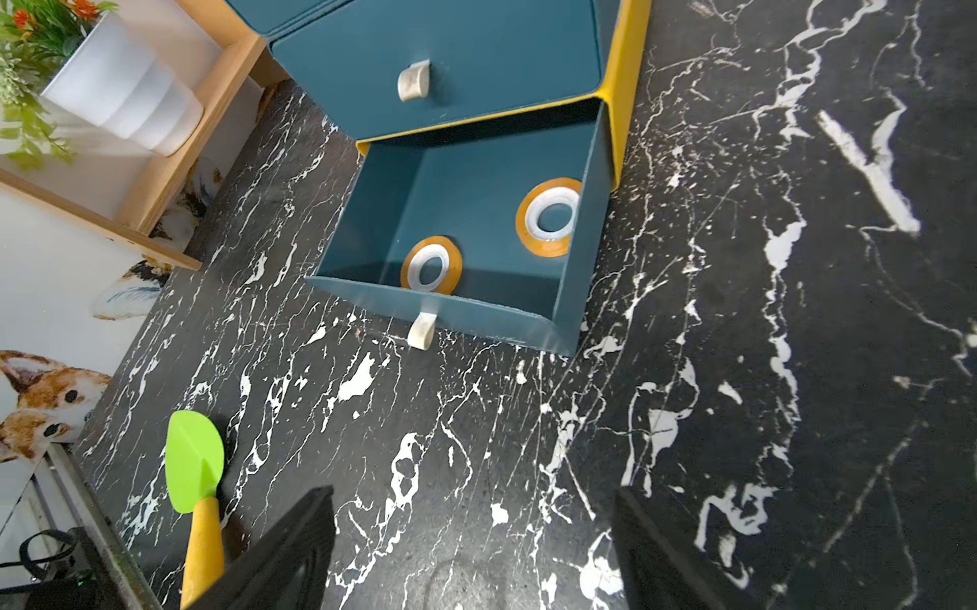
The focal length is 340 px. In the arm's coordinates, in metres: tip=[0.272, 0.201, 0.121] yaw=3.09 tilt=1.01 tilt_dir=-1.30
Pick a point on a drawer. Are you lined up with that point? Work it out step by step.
Drawer: pixel (513, 54)
Going straight down, the gripper lands at: (565, 500)
Offset right in the image ≈ 0.021 m (measured parallel to the ground, though from here the point appears left of the landing spot)
Offset up in the image ≈ 0.179 m
Image right, in the arm's axes = (cos(yaw), sin(yaw)) = (cos(3.09), sin(3.09)) = (-0.999, 0.052)
Image up, in the arm's axes = (-sin(yaw), cos(yaw)) = (-0.052, -0.999)
Move = offset right × image right + offset up × image up = 0.021 × (-0.999, 0.052) + 0.179 × (-0.052, -0.999) = (-0.030, -0.178) m
Target = tip + move = (0.272, 0.201) + (-0.030, -0.178) = (0.242, 0.023) m
Length of the move = √((-0.030)² + (-0.178)²) = 0.181 m
Lined up (within 0.02 m)? 0.181 ≥ 0.02, so no
